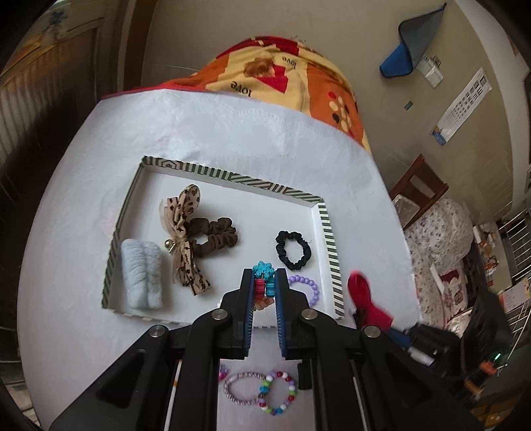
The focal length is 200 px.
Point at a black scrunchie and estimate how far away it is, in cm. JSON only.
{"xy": [282, 235], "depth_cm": 32.8}
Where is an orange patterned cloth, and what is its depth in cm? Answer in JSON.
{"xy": [277, 71], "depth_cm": 45.0}
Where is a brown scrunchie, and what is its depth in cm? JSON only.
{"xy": [220, 232], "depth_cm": 27.8}
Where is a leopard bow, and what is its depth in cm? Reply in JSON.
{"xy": [178, 208], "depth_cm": 24.8}
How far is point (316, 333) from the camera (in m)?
0.07
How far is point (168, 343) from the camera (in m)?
0.06
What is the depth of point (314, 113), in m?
0.46
